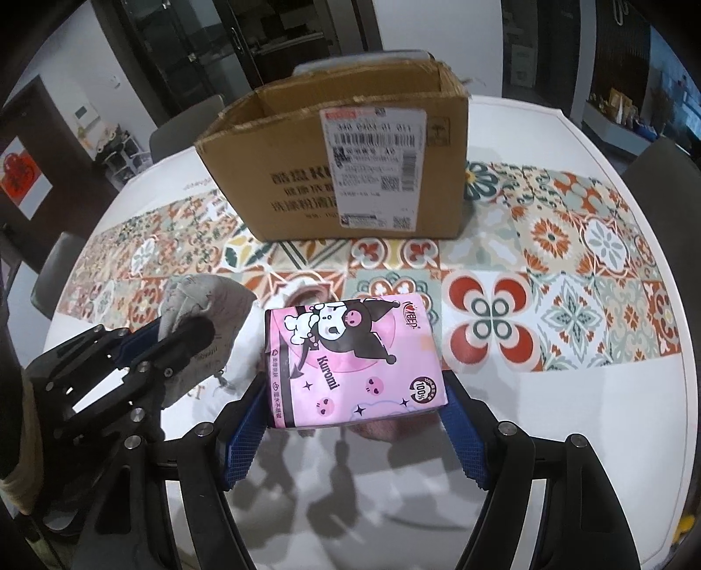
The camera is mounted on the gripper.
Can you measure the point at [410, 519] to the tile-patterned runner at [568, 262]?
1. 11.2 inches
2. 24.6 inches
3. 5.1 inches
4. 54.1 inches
1. 11.2 inches
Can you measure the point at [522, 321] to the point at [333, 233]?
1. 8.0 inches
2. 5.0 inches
1. 8.0 inches
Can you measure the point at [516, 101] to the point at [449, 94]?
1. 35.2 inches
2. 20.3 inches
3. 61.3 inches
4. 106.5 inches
2. 20.3 inches
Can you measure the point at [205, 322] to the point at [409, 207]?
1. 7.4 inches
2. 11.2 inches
1. 7.4 inches
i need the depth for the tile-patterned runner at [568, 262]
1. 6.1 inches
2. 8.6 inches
2. 8.6 inches
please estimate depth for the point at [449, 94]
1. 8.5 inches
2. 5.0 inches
2. 5.0 inches
